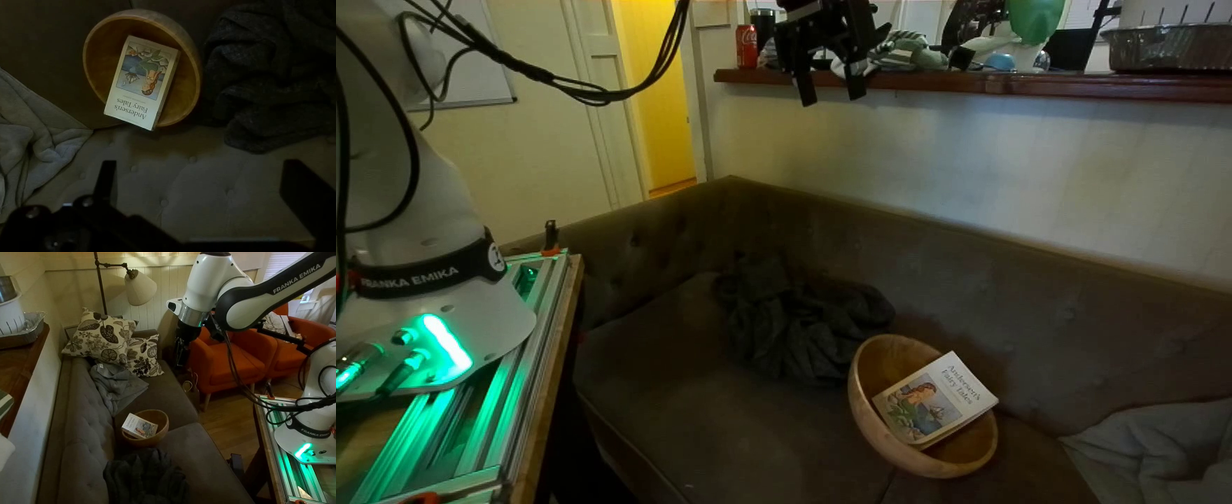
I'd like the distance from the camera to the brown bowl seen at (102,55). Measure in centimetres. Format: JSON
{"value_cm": 71.7}

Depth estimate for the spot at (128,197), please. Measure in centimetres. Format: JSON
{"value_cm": 78.3}

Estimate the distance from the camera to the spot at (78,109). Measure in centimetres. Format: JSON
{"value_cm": 89.4}

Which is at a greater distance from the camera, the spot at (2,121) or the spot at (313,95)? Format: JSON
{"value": "spot at (2,121)"}

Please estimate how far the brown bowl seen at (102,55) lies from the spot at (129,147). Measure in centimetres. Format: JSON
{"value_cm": 28.8}

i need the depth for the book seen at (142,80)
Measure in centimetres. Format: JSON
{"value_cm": 70.9}

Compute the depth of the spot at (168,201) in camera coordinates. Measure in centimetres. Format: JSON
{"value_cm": 75.3}

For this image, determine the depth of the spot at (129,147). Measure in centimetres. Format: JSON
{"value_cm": 88.5}

